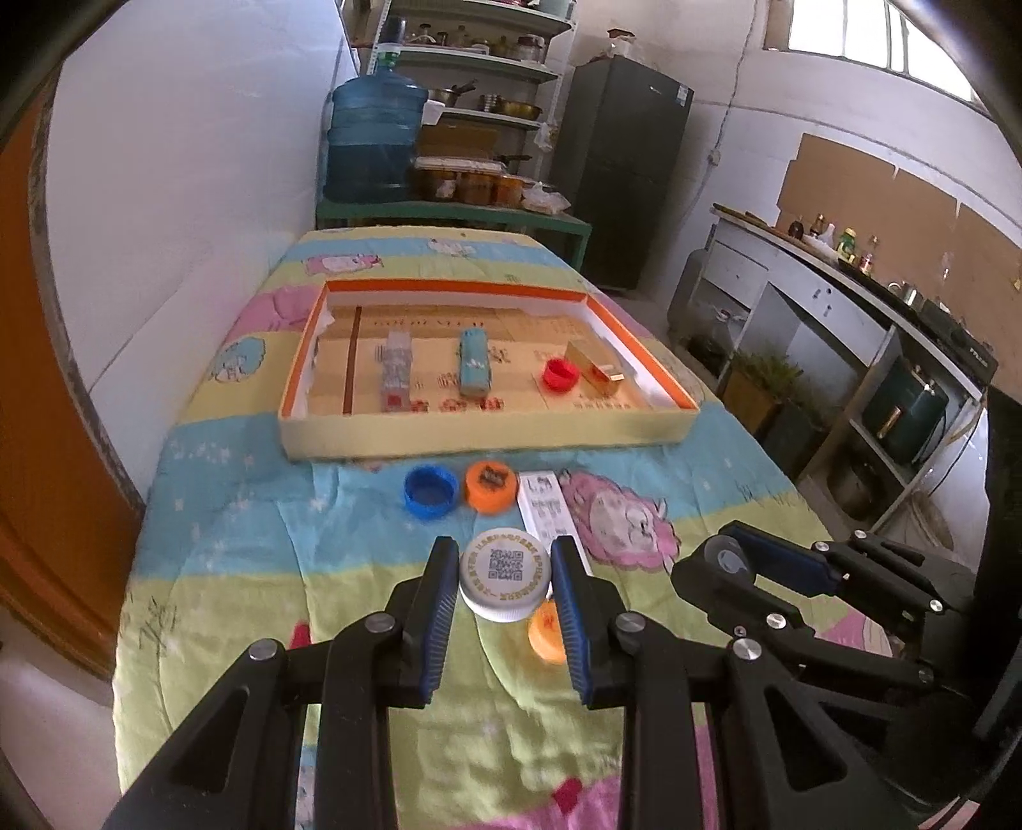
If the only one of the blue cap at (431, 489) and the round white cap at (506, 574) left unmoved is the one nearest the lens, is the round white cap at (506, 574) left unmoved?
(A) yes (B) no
A
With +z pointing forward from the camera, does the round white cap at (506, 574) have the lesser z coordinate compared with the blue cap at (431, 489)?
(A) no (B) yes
B
